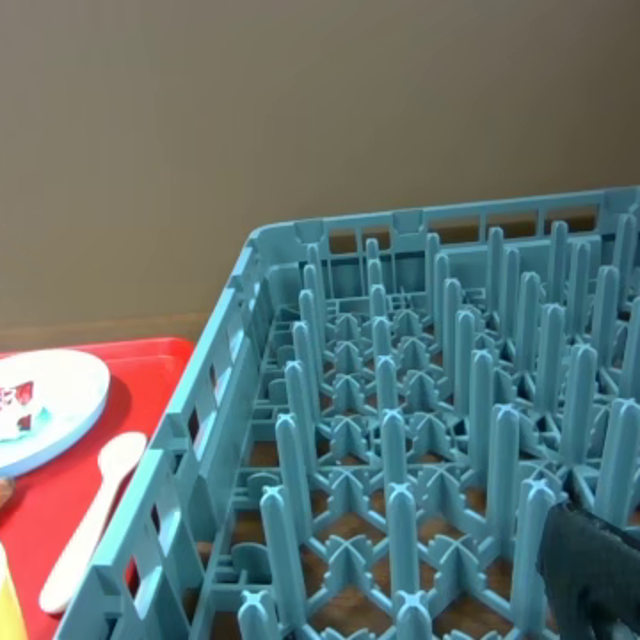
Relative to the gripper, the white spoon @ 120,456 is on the left.
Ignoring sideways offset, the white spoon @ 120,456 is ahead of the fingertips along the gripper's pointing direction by 268 mm.
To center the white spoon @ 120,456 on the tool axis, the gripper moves 109 mm left and 194 mm down.
